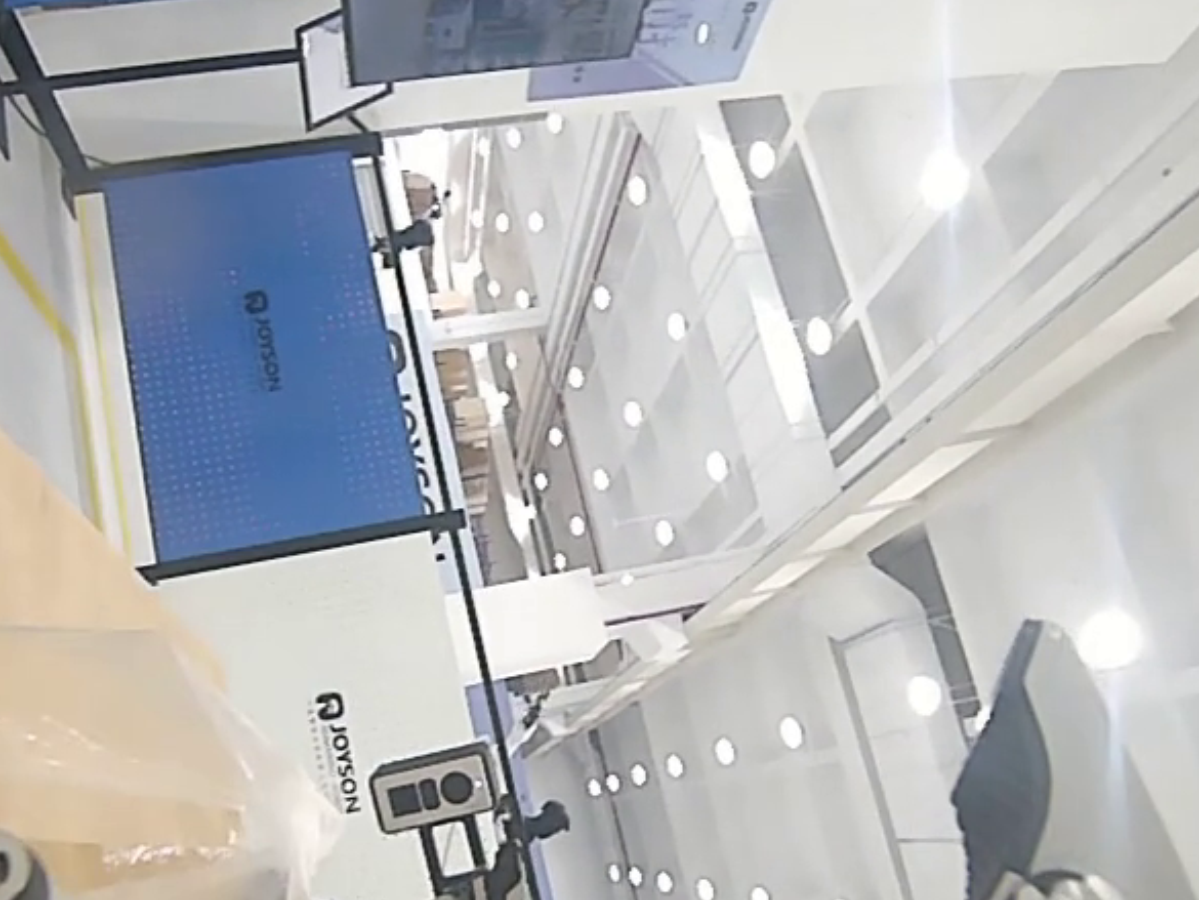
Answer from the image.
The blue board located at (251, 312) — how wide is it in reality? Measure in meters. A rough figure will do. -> 0.9 m
